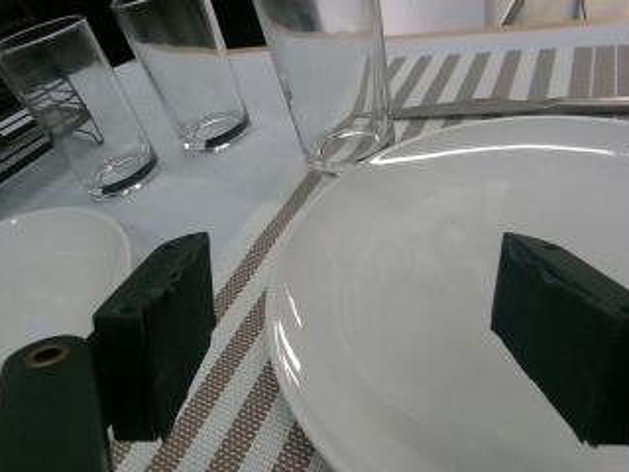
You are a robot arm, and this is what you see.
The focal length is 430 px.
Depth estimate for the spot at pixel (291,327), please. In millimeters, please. Depth: 166 millimeters.
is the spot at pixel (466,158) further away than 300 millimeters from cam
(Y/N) N
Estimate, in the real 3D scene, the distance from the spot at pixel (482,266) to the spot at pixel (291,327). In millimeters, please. Roughly 84 millimeters in a straight line.
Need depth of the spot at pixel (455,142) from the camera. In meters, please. Somewhere near 0.228 meters.
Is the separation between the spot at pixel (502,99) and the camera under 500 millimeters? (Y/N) Y
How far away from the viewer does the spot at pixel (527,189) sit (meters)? The spot at pixel (527,189) sits about 0.203 meters away.
